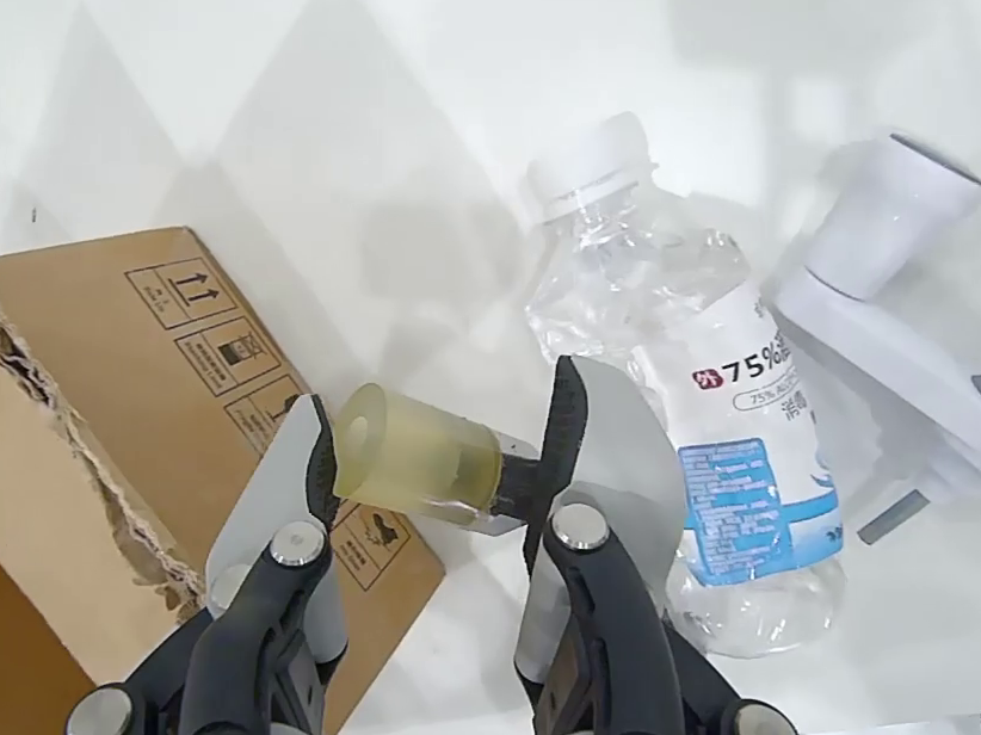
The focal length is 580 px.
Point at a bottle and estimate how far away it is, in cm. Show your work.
Location: (645, 292)
Edges: (568, 145), (806, 642)
Apparent size = √((806 - 568)² + (642 - 145)²) = 551 px
Physical size ≈ 17.2 cm
Distance from the camera = focal length · physical size / apparent size = 580 · 17.2 / 551 = 18.1 cm
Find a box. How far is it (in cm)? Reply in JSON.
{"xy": [8, 458], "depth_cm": 14.9}
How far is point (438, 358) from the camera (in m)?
0.27
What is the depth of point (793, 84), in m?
0.16
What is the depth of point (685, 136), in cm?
18.4
